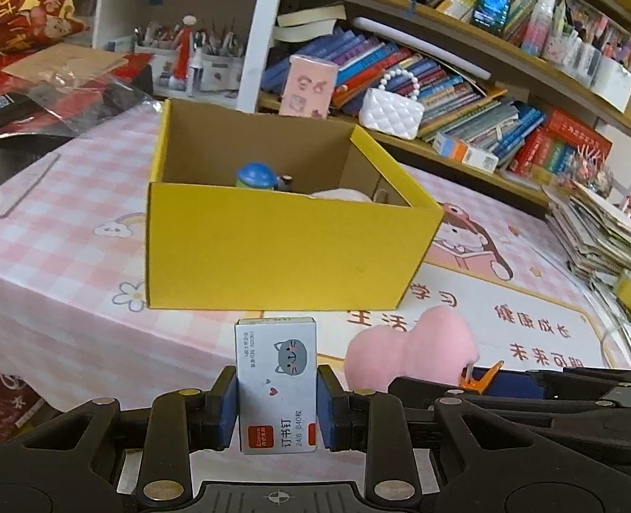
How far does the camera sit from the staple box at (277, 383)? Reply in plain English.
The staple box at (277, 383) appears at a camera distance of 0.135 m.
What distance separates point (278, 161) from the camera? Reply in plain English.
The scene depth at point (278, 161) is 0.482 m.
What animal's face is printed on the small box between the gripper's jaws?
A gray cat's face is printed on it.
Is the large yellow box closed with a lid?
No, it's open.
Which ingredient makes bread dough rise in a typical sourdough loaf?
A sourdough starter with wild yeast
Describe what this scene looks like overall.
A gripper holds a small, mostly white box in front of a table with a patterned cover. A larger open box and a pink plush-looking item sit on the table. Behind them are shelves crowded with books and other small items.
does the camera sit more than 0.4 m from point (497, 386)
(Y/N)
N.
